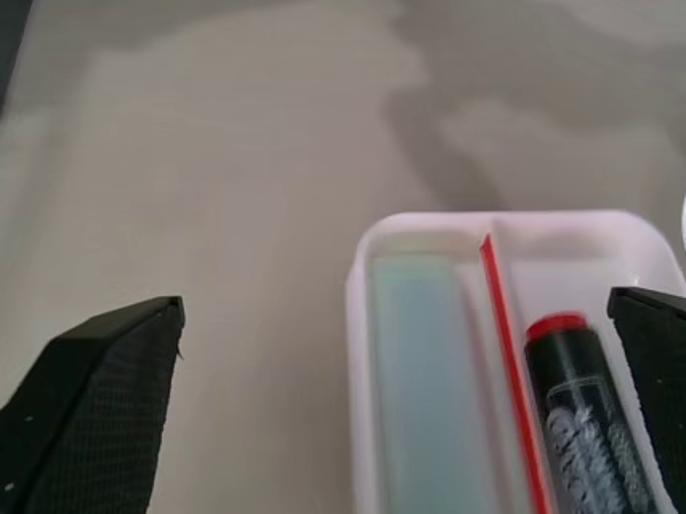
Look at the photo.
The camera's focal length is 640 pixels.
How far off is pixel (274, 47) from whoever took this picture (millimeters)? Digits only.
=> 234
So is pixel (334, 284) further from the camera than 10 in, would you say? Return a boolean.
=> false
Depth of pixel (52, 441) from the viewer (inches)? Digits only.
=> 2.4
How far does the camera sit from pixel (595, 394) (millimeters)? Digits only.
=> 155
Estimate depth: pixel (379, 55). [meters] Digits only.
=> 0.233
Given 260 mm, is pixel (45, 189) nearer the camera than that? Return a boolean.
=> true
